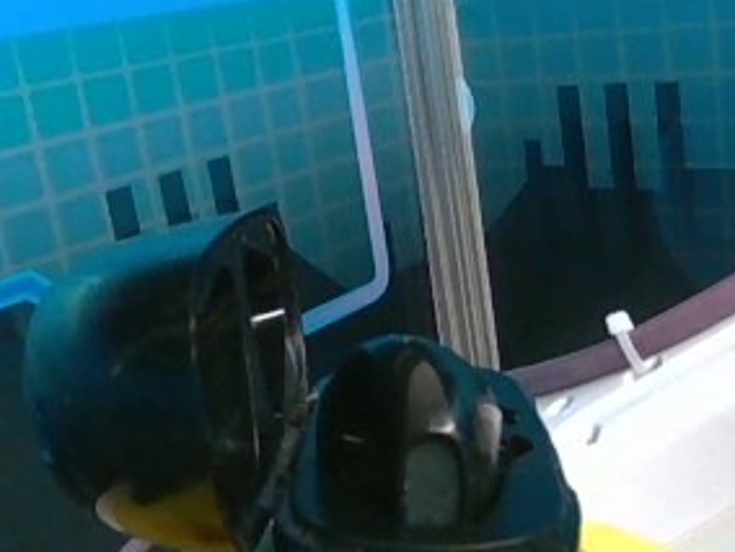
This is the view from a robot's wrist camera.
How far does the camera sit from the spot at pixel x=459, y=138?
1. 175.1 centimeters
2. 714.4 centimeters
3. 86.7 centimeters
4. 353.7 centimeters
3.
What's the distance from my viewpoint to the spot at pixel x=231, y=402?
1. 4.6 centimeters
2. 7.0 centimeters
2.
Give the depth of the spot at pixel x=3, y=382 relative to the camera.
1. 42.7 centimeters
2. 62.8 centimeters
2.
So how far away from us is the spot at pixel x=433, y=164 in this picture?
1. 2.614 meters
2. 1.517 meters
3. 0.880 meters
3.
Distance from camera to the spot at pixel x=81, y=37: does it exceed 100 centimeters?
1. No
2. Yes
1.
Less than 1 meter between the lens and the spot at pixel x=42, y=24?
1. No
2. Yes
2.
